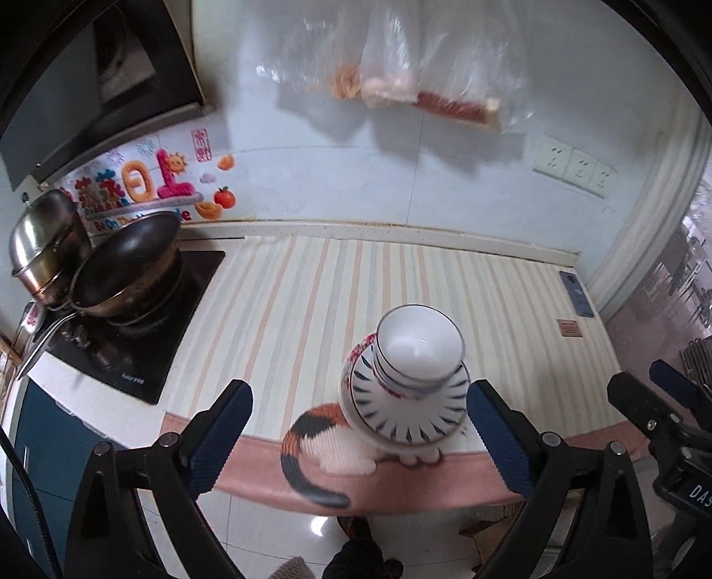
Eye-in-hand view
Q1. What distance is there between pixel column 222, row 221 and the stacked bowls at column 418, row 352?
A1. roughly 23.3 in

Q2. How much distance separates the camera from the stacked bowls at column 418, row 352?
A2. roughly 13.9 in

Q3. Compute the depth of pixel column 331, row 295 in camera coordinates.
A3. roughly 21.1 in

Q4. Is pixel column 163, row 223 less than 9 in from the camera? (yes/no)
A4. no

Q5. how far is it pixel column 331, row 295 to pixel column 266, row 291
A5. roughly 5.4 in

Q6. Say the depth of pixel column 222, row 221.
A6. roughly 24.9 in

